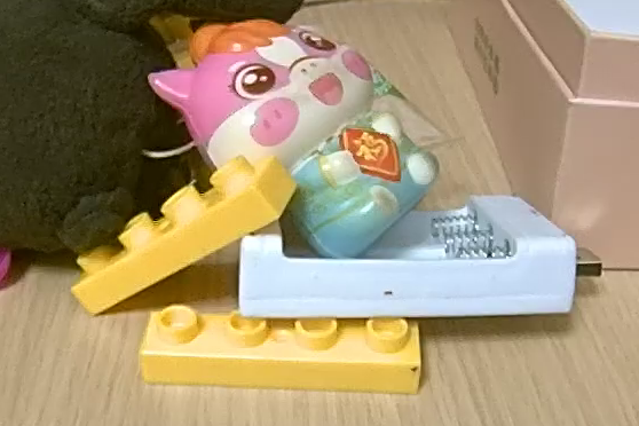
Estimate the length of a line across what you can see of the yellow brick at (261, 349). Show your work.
Real size ≈ 6.2 cm
Endpoints: (142, 343), (420, 357)
Apparent size = √((420 - 142)² + (357 - 343)²) = 278 px
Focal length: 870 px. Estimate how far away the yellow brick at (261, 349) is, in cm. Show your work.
Depth = focal length · real size / apparent size = 870 · 6.2 / 278 = 19.4 cm
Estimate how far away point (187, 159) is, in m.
0.203
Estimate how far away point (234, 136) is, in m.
0.182
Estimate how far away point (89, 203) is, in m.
0.198
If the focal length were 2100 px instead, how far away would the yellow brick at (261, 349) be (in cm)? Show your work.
Depth = focal length · real size / apparent size = 2100 · 6.2 / 278 = 46.8 cm
